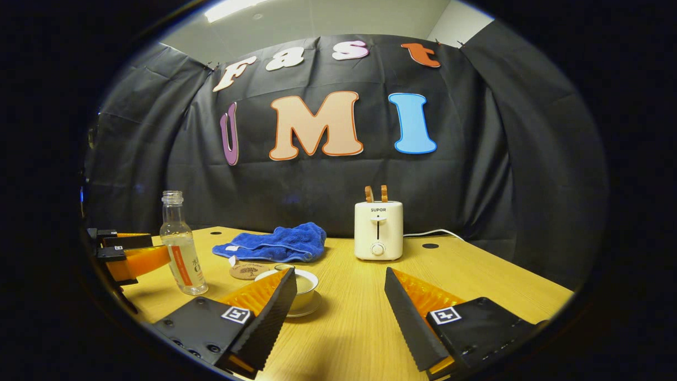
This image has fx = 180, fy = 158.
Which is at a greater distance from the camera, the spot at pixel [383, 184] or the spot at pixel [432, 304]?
Of the spot at pixel [383, 184] and the spot at pixel [432, 304], the more remote from the camera is the spot at pixel [383, 184].

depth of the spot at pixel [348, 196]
The estimated depth of the spot at pixel [348, 196] from the camera is 27.4 inches.

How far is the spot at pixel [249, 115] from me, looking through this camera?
The spot at pixel [249, 115] appears at a camera distance of 29.0 inches.

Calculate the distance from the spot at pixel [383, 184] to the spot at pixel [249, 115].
As the crow flies, the spot at pixel [383, 184] to the spot at pixel [249, 115] is 29.0 inches.

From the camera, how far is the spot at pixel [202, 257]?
The distance from the camera to the spot at pixel [202, 257] is 14.2 inches.

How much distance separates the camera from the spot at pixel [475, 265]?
The spot at pixel [475, 265] has a depth from the camera of 11.6 inches.

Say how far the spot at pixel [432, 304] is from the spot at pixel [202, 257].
Between the spot at pixel [432, 304] and the spot at pixel [202, 257], the distance is 21.3 inches.

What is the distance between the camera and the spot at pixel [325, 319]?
The distance between the lens and the spot at pixel [325, 319] is 7.5 inches.

